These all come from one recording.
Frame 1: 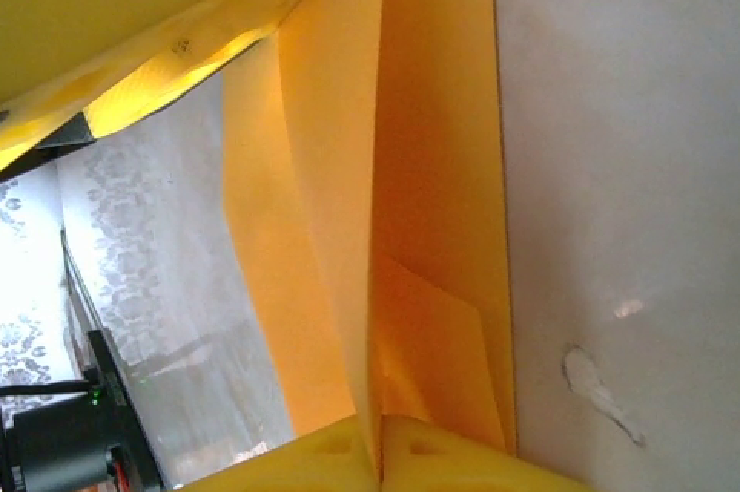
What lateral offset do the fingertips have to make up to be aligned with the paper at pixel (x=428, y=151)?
Right 0.006 meters
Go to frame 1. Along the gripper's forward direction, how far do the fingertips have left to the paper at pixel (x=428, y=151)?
About 0.012 meters
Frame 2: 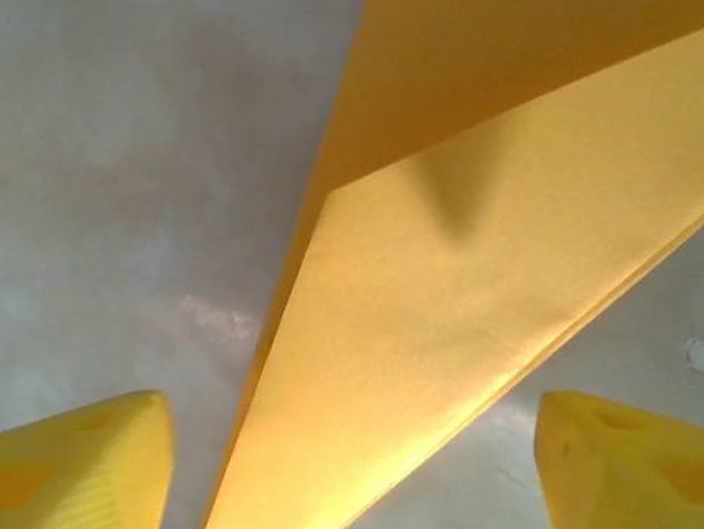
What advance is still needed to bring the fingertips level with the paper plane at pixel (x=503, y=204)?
About 0.025 meters
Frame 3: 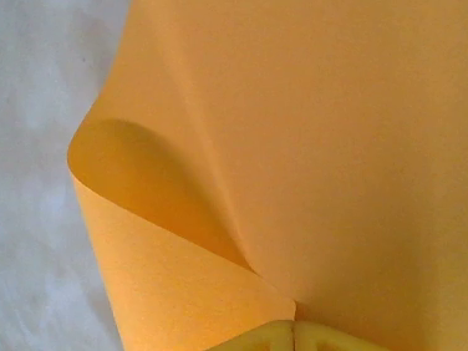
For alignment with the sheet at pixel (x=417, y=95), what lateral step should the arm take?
Right 0.019 meters
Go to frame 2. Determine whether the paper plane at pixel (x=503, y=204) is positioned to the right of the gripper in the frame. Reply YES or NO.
YES
